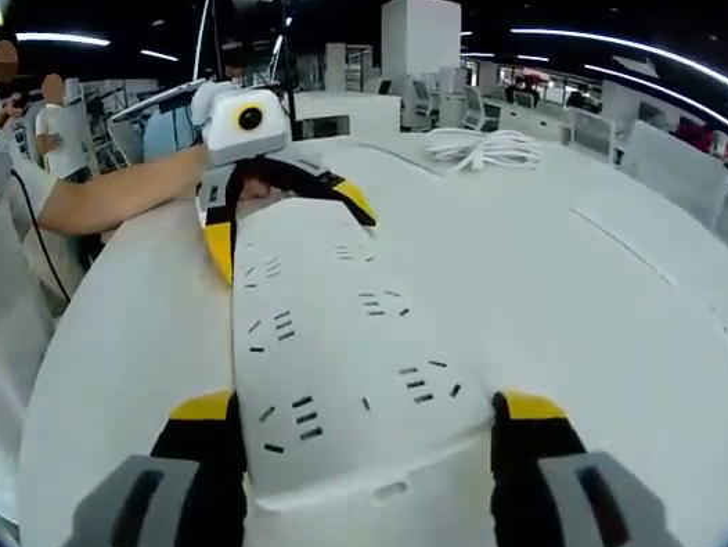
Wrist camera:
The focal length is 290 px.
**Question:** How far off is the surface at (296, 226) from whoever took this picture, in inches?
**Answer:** 8.0 in.

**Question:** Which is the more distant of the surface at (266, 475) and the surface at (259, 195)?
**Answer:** The surface at (259, 195).

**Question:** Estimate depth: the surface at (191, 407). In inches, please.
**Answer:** 3.2 in.

